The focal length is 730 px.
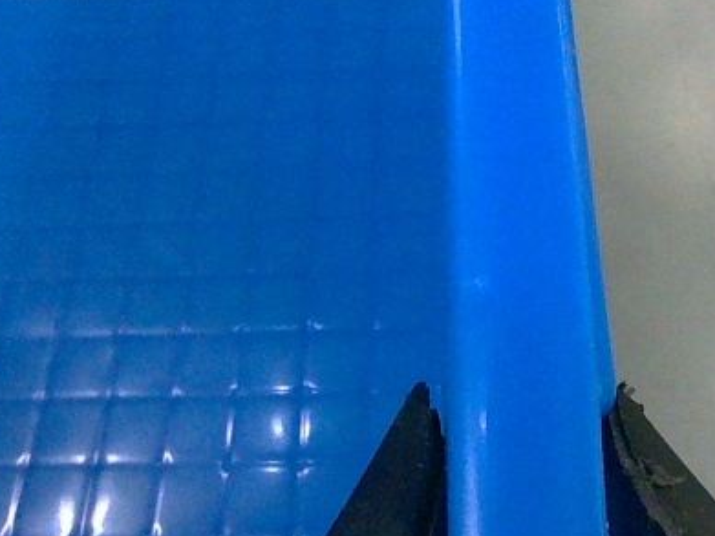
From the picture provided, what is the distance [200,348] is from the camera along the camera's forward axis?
25.3 cm

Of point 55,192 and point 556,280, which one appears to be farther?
point 55,192

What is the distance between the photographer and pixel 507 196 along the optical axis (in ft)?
0.277

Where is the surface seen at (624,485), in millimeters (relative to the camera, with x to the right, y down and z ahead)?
(29, 24, 77)

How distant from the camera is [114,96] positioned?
0.959ft

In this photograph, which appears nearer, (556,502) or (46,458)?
(556,502)

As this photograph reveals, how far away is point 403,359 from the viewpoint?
0.235 meters

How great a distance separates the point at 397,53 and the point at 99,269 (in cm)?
13.3

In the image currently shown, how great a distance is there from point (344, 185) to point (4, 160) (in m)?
0.129

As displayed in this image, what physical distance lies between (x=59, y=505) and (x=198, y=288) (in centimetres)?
7.9

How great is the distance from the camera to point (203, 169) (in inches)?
10.92

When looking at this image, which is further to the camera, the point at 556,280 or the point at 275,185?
the point at 275,185

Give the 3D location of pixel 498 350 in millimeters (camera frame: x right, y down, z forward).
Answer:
(16, 9, 80)

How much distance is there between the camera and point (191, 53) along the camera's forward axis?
0.294 meters

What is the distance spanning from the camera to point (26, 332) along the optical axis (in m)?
0.264

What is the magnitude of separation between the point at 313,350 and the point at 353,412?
2.5 cm

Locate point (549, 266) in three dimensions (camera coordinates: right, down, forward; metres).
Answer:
(0.022, 0.000, 0.082)

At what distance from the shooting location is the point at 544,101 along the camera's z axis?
0.088 metres

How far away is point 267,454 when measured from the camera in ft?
0.764

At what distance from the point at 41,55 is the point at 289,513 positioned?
0.203m

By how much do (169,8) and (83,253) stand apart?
0.346 ft
